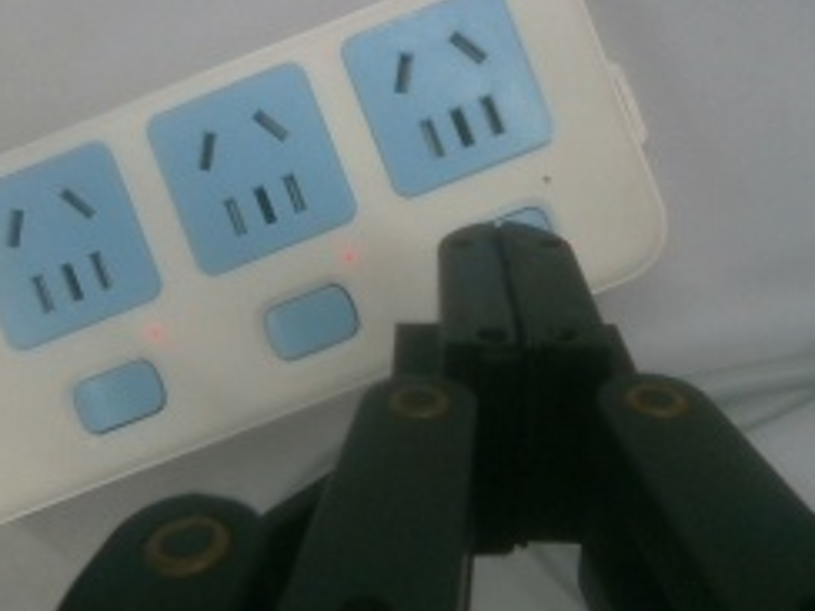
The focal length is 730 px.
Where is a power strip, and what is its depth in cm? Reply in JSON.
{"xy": [145, 285], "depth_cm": 14.4}
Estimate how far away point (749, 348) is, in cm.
17.3
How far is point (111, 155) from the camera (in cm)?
14.4
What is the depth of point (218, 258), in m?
0.144
